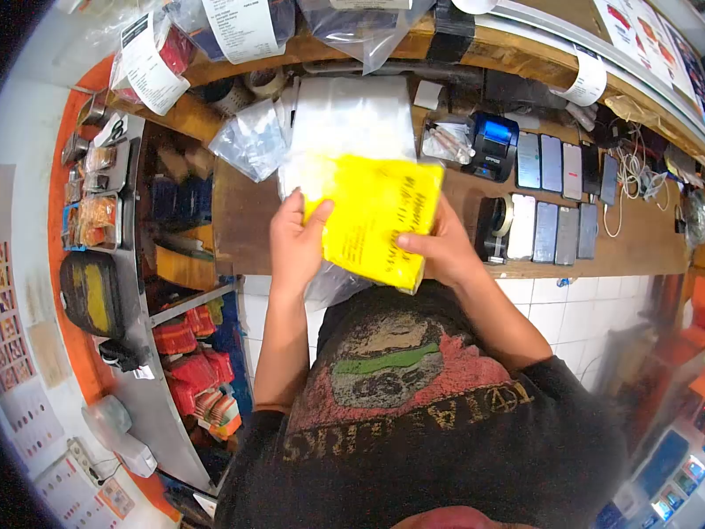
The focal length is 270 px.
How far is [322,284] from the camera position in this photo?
46.1 cm

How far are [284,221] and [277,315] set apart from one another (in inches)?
4.77

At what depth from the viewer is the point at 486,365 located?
0.24 m

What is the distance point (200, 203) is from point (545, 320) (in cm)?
219.7

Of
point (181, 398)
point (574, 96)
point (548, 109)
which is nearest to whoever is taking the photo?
point (574, 96)

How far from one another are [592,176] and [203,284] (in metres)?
1.75

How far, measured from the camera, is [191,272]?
1.29 metres

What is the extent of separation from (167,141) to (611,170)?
189.9cm

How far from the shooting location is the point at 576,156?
530 millimetres

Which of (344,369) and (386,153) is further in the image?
(386,153)

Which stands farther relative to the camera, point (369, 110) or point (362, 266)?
point (369, 110)

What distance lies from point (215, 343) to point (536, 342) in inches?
66.16

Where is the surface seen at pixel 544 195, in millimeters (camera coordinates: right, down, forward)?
(501, -182, 567)

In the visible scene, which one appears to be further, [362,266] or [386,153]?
[386,153]

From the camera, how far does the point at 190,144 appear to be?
1119 mm

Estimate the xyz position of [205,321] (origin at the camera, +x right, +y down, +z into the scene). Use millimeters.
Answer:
(-883, 338, 1426)

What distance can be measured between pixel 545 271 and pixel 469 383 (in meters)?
0.57

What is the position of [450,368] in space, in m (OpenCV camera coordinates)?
(0.096, 0.105, 0.245)

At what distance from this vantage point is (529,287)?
135.5cm

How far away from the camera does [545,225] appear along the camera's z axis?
57.7cm

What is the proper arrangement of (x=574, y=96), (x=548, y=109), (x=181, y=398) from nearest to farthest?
(x=574, y=96)
(x=548, y=109)
(x=181, y=398)

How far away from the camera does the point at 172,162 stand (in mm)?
1113

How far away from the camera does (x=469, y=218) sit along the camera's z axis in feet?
1.98
